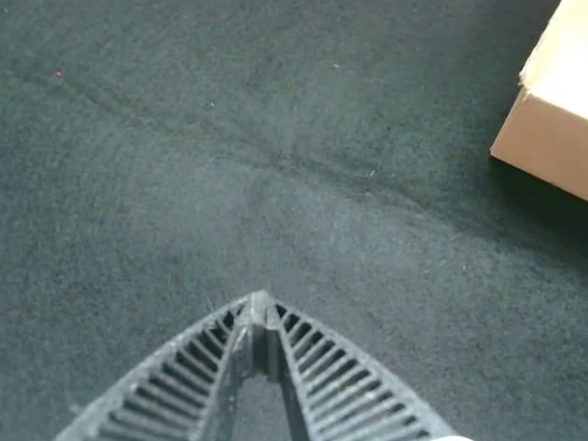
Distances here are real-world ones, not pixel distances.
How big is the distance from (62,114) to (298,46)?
0.333 ft

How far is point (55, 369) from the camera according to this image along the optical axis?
16.8 centimetres

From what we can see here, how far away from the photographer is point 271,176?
202 mm

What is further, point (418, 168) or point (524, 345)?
point (418, 168)

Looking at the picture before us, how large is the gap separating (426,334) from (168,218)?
10.0 centimetres

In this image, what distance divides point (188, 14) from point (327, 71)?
0.069 metres

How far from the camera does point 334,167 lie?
20.5 centimetres

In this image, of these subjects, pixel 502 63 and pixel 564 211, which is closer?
pixel 564 211

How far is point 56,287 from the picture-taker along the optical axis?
0.592 ft

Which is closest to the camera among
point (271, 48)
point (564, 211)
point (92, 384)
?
point (92, 384)

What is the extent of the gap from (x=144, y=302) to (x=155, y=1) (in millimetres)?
142

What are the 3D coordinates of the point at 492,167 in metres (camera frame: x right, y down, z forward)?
(0.079, -0.021, 0.207)

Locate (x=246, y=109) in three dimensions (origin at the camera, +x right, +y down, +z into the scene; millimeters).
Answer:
(-19, -46, 217)

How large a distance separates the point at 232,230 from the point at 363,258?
48mm

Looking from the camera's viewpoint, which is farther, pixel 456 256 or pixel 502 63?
pixel 502 63

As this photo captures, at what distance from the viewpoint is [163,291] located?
0.181 metres

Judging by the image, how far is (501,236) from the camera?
19.3cm

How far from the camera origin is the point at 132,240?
18.9cm

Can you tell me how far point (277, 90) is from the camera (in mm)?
222

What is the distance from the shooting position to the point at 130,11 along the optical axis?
9.44 inches

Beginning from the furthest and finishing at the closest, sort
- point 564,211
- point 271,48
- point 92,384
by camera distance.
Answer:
point 271,48 → point 564,211 → point 92,384

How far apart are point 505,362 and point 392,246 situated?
0.054 m

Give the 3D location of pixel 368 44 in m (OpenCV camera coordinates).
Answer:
(0.033, -0.078, 0.235)
